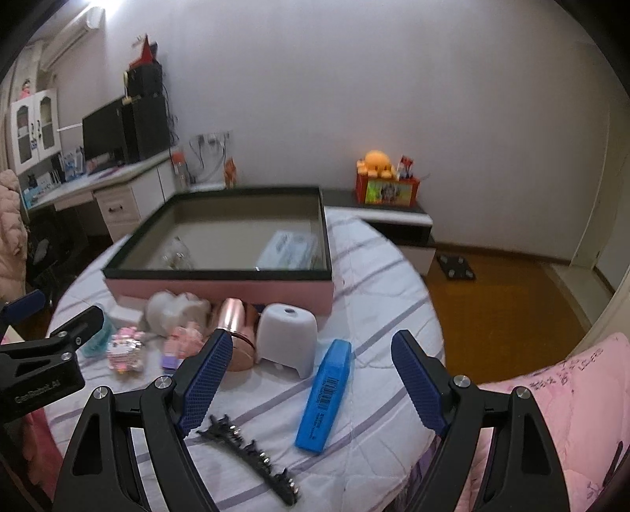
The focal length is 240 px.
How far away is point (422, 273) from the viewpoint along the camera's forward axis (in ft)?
4.289

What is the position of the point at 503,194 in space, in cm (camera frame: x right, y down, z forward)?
(143.8, -56.2, 131.5)

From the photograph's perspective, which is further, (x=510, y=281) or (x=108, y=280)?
(x=510, y=281)

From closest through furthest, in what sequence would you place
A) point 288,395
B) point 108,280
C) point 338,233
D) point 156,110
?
point 288,395, point 108,280, point 338,233, point 156,110

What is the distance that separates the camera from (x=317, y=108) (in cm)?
112.9

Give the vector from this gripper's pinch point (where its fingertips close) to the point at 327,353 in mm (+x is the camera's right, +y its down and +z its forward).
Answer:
(14, 37, 74)

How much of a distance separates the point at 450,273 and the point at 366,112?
1.127 meters

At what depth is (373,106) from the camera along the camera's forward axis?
1098 mm

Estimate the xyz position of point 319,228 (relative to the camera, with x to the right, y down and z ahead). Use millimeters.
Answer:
(14, -64, 371)

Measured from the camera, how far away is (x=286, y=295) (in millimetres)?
238

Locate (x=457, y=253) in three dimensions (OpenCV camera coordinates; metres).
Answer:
(1.136, -0.130, 1.625)

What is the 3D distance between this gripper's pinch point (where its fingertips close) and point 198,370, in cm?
6.7

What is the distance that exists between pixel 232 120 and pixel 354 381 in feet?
4.773

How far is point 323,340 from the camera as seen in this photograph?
22.8 cm

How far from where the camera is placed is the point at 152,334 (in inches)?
8.80

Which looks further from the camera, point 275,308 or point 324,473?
point 275,308

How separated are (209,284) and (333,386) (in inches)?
5.94

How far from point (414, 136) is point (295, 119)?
0.698 meters

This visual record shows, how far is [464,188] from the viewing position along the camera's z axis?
1.345 metres

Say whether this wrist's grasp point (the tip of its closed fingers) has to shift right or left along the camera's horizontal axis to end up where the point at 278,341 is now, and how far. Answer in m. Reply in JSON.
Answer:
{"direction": "left", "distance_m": 0.026}

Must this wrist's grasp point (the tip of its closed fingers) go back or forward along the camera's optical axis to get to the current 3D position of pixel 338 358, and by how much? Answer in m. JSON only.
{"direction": "forward", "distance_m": 0.068}

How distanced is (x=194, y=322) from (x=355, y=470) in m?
0.188

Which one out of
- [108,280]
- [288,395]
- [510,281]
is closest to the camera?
[288,395]

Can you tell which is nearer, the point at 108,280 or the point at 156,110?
the point at 108,280

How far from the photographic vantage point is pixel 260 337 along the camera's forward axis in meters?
0.194

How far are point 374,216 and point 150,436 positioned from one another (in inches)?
46.82

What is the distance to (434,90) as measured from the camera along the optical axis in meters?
0.982
